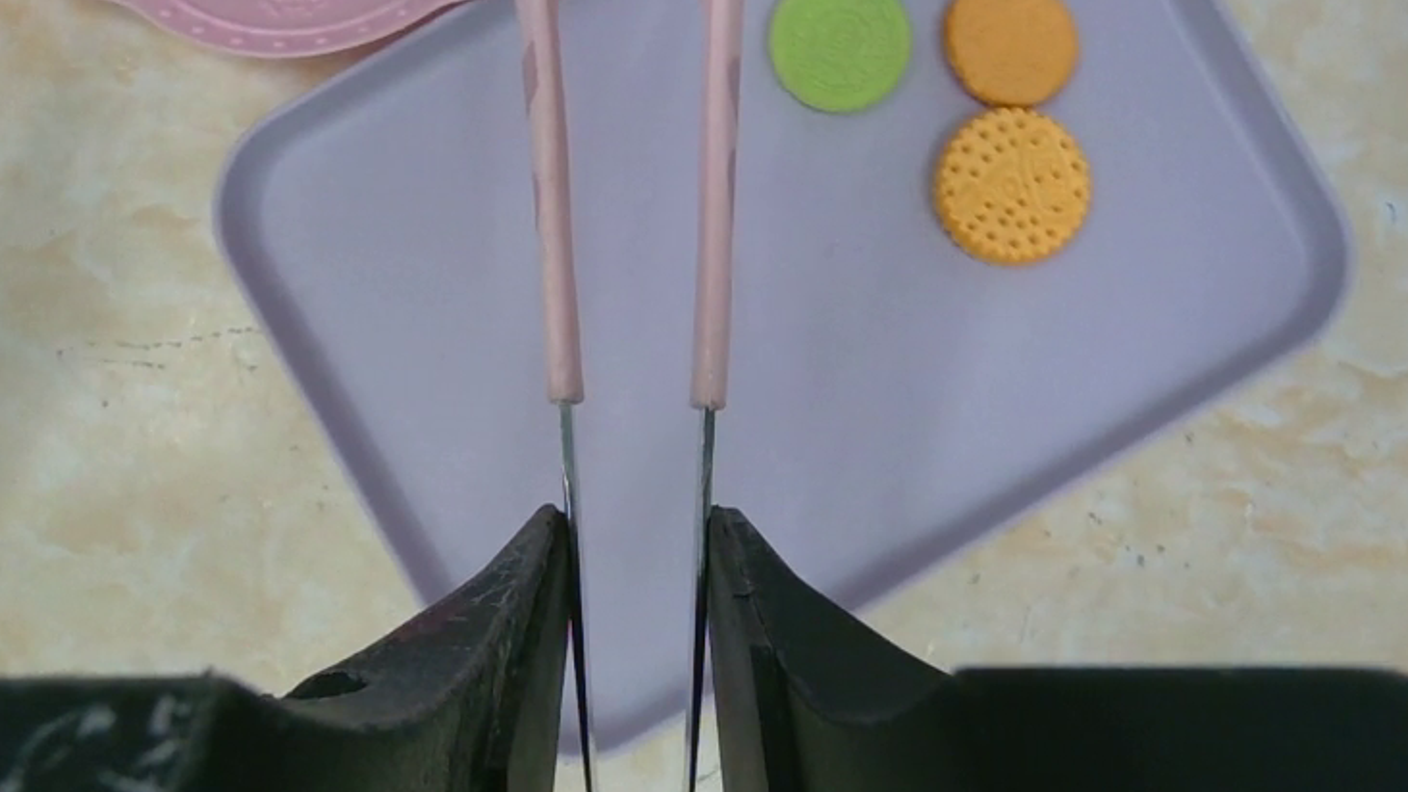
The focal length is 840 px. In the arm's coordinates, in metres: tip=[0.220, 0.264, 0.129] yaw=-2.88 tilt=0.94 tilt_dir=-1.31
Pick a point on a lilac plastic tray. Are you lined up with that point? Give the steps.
Lilac plastic tray: pixel (946, 380)
Spot straight below the gripper: (648, 497)
Offset right in the picture ≈ 0.095 m
Offset up in the picture ≈ 0.038 m
Picture right, in the arm's axes = (cos(yaw), sin(yaw)) = (cos(-2.88), sin(-2.88)) = (-0.966, -0.259)
Picture up, in the arm's axes = (-sin(yaw), cos(yaw)) = (0.259, -0.966)
Move = offset right × picture right + offset up × picture up = 0.095 × (-0.966, -0.259) + 0.038 × (0.259, -0.966) = (-0.082, -0.061) m
Goal = tip + move = (0.220, 0.264) + (-0.082, -0.061) = (0.138, 0.203) m
Distance to move = √((-0.082)² + (-0.061)²) = 0.102 m
Lined up (within 0.02 m)? 0.102 ≥ 0.02, so no
